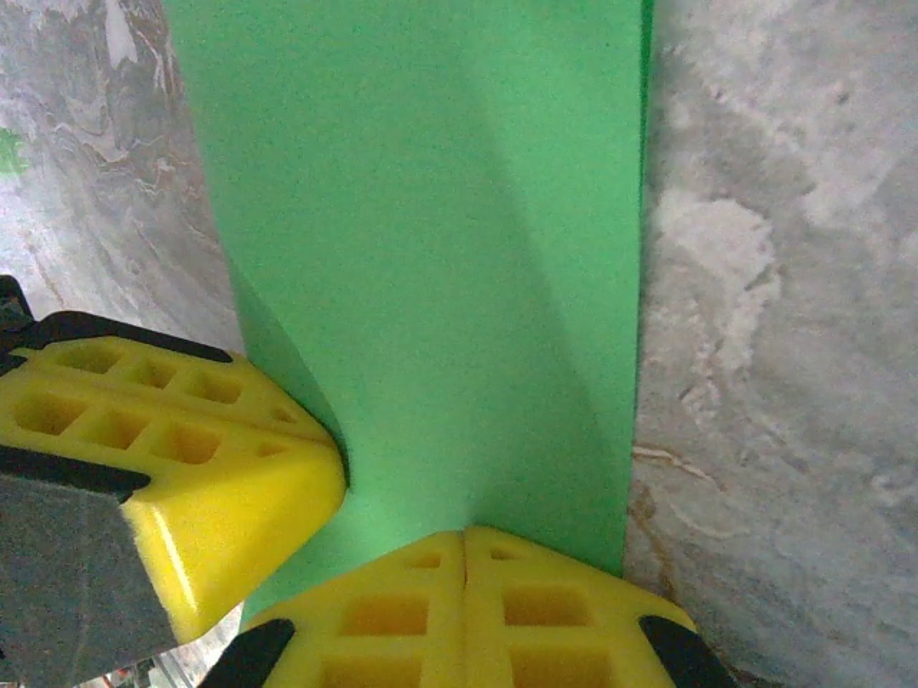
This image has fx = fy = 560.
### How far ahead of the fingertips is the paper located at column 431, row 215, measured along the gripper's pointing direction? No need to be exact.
about 1 centimeter

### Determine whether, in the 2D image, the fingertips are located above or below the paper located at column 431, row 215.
below

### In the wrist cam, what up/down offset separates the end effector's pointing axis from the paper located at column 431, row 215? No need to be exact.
up 5 centimeters

